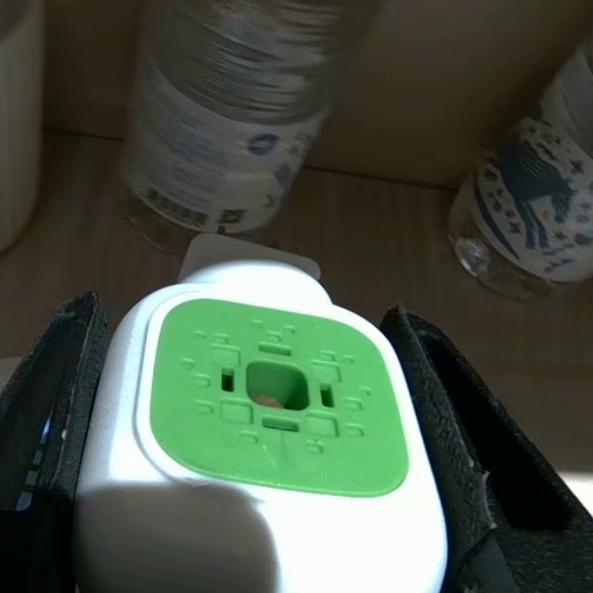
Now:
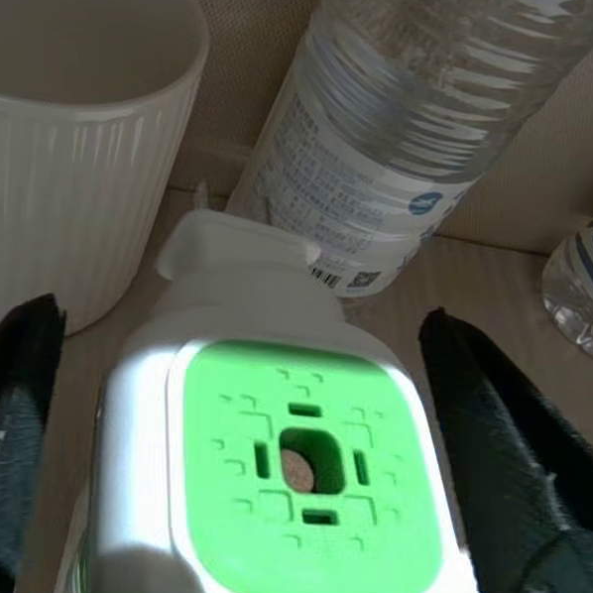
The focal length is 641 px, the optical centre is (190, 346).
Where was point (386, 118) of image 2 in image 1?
[206, 68]
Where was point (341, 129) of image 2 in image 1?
[175, 79]
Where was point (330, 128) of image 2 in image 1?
[167, 78]
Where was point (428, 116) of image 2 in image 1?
[241, 65]
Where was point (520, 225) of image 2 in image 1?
[429, 161]
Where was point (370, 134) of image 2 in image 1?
[197, 83]
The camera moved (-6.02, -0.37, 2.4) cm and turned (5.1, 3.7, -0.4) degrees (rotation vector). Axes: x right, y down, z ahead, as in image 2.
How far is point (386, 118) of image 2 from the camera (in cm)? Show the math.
Same point in image 1: (206, 68)
Lens distortion: small
With the camera's turn undone = (206, 68) rotated by (-5.1, -3.7, 0.4) degrees = (166, 133)
Parallax in x = 166 - 386 = -220 px
Pixels from centre = 166 - 190 = -24 px
Depth = (focal length × move right - pixels from centre × move ahead) / parallax = (641 × (-6.02) - (-24) × 2.4) / (-220) = (-3858.82 - (-57.6)) / (-220) = -3801.22 / (-220) = 17.3 cm
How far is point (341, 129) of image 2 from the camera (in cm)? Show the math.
Same point in image 1: (175, 79)
Lens distortion: small
With the camera's turn undone = (175, 79) rotated by (-5.1, -3.7, 0.4) degrees = (136, 143)
Parallax in x = 136 - 341 = -205 px
Pixels from centre = 136 - 190 = -54 px
Depth = (focal length × move right - pixels from centre × move ahead) / parallax = (641 × (-6.02) - (-54) × 2.4) / (-205) = (-3858.82 - (-129.6)) / (-205) = -3729.22 / (-205) = 18.2 cm
